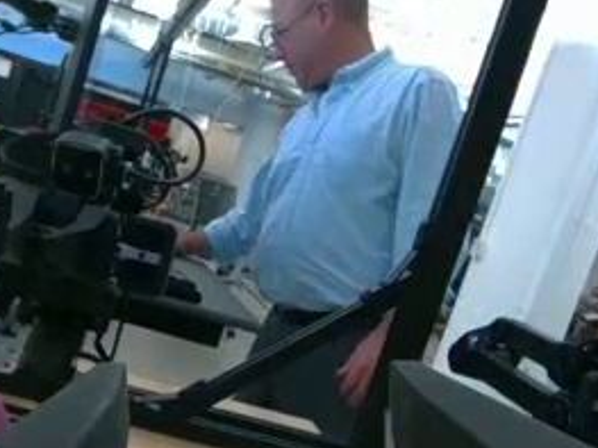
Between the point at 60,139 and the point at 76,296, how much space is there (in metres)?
0.128

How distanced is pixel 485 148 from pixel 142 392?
1.257 feet

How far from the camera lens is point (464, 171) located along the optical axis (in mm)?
705

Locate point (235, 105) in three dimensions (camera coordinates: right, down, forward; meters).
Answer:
(-0.394, -0.699, 4.422)

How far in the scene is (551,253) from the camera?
11.830 ft

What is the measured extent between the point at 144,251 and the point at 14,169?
12.1 centimetres

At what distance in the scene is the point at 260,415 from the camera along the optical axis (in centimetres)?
70.9

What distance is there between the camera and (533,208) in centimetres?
364.1

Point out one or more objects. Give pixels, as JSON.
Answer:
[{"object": "light blue shirt", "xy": [344, 192]}]

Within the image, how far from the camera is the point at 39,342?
57.9 cm

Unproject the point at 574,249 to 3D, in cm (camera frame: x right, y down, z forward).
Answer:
(124.6, 12.3, 360.3)

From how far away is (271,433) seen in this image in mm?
673

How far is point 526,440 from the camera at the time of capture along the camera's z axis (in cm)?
8.1

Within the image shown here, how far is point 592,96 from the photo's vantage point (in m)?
3.600
